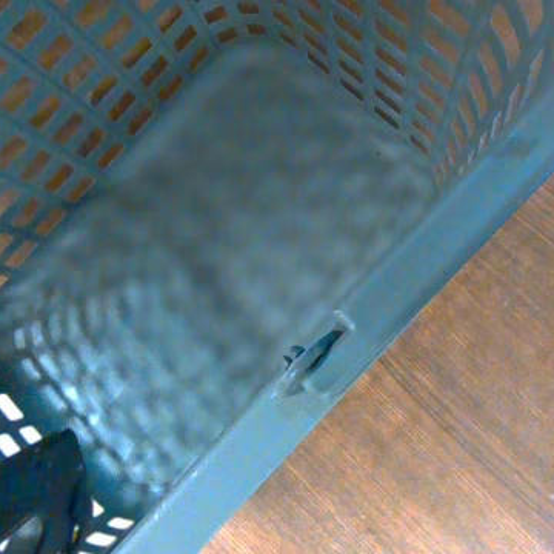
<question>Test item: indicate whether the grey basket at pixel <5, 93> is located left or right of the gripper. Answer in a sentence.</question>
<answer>Compared with the jaws, the grey basket at pixel <5, 93> is off to the left.</answer>
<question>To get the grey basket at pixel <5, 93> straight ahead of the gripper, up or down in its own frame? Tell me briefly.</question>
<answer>The gripper should go up.</answer>
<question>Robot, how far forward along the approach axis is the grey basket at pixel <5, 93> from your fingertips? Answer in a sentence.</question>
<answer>The gripper's remaining advance to be level with the grey basket at pixel <5, 93> is 23.7 cm.</answer>
